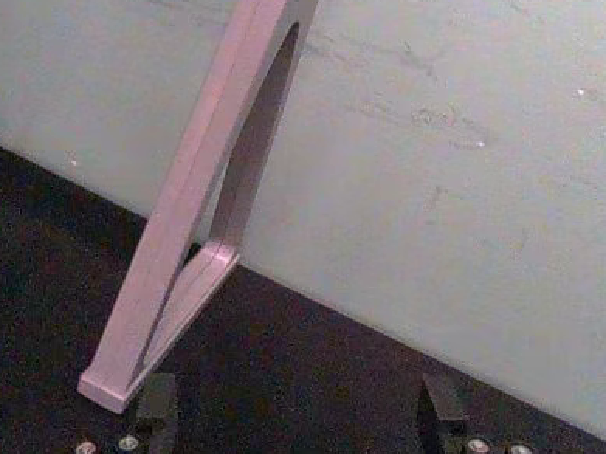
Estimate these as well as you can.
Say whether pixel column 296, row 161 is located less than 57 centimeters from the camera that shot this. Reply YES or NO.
YES.
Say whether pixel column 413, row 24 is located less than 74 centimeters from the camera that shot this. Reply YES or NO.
YES.
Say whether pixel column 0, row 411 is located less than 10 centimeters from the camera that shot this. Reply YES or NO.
NO.
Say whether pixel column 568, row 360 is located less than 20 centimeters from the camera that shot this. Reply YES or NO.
NO.
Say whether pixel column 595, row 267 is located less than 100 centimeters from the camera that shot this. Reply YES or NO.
YES.
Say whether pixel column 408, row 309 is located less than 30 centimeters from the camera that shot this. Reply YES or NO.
NO.
